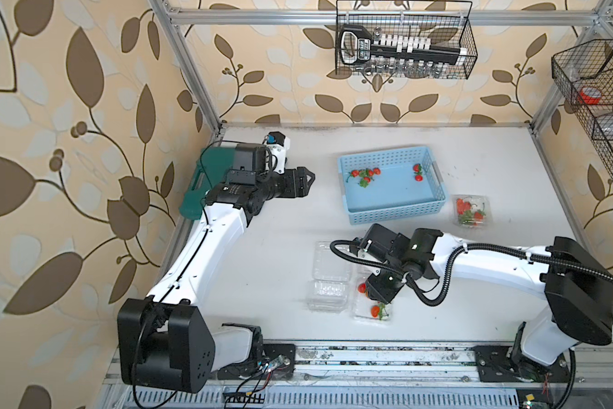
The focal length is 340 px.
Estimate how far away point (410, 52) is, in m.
0.84
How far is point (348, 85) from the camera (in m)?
1.14
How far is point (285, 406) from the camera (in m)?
0.71
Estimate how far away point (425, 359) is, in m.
0.76
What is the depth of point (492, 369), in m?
0.74
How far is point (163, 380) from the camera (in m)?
0.42
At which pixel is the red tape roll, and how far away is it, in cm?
(590, 95), 82.8 cm
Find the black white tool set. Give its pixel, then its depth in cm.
(381, 55), 88.0 cm
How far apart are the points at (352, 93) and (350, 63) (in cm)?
24.6
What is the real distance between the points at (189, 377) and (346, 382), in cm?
43.0
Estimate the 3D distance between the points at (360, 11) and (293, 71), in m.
0.30
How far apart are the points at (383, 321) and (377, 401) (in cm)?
15.5
